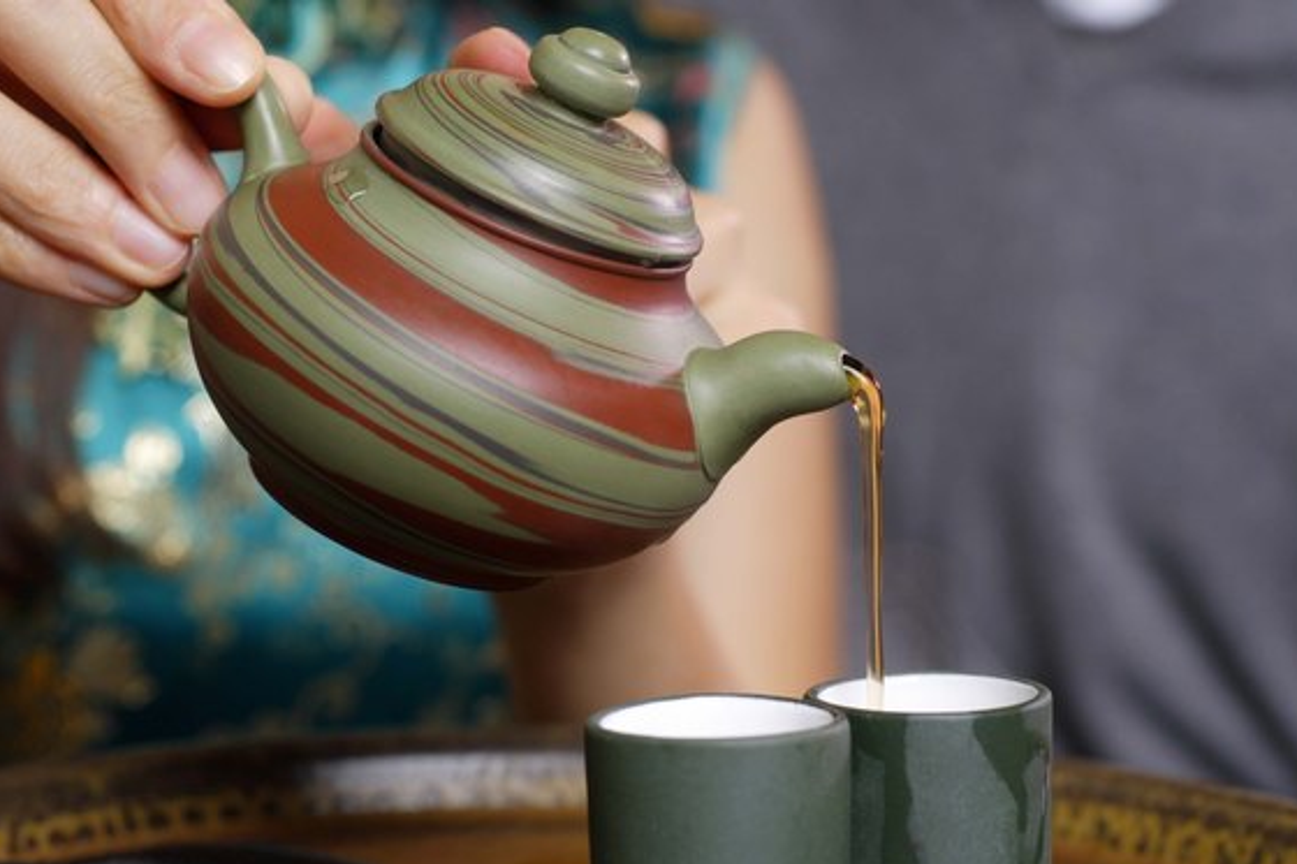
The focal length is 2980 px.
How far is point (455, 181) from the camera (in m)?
0.509
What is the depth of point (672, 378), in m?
0.513
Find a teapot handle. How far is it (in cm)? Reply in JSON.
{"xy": [258, 160], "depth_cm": 54.7}
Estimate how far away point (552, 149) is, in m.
0.509
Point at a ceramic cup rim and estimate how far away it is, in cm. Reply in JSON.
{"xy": [712, 726], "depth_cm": 52.9}
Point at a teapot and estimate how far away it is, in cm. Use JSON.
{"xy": [482, 325], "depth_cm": 50.2}
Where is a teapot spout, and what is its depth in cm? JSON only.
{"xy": [758, 390], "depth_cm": 51.4}
